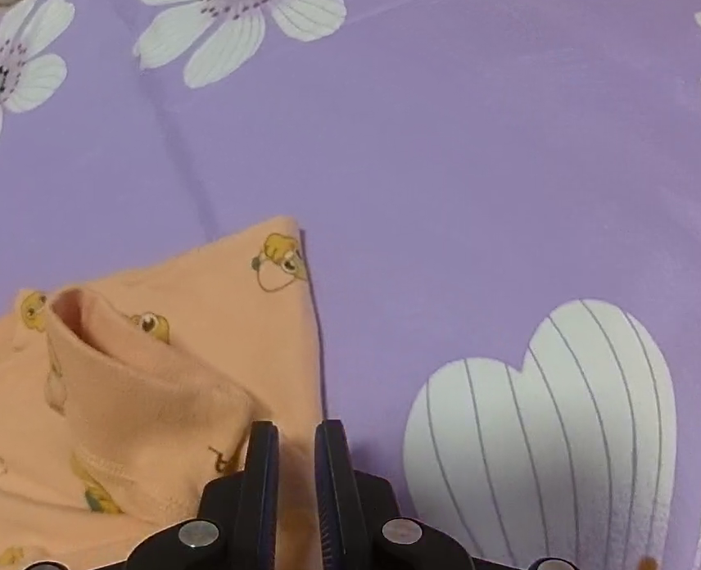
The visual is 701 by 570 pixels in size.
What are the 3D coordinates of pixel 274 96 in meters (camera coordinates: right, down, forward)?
(-0.041, -0.108, 0.273)

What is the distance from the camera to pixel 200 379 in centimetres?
14.9

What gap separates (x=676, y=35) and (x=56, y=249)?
384 mm

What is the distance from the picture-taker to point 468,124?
0.719 feet

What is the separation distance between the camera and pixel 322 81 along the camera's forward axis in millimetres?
269

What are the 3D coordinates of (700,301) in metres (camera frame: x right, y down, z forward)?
(0.121, 0.004, 0.144)

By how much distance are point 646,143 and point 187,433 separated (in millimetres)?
213

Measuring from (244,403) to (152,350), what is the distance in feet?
0.120

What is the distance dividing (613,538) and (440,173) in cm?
15.1

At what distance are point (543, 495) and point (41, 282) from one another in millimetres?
249

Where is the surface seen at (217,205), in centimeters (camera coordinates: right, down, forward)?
(-6.1, -3.7, 22.8)

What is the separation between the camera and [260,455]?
102 millimetres

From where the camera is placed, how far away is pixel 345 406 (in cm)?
15.5

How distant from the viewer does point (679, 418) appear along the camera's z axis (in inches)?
4.91

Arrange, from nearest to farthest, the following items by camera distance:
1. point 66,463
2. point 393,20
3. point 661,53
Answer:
point 66,463 → point 661,53 → point 393,20

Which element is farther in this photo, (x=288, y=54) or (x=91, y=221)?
(x=288, y=54)

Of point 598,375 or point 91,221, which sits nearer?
point 598,375

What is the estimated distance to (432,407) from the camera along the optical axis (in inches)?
5.82

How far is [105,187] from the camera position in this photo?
0.868ft

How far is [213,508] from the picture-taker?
84 mm

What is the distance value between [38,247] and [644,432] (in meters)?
0.300

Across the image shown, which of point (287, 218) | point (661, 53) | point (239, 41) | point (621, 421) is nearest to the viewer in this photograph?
point (621, 421)
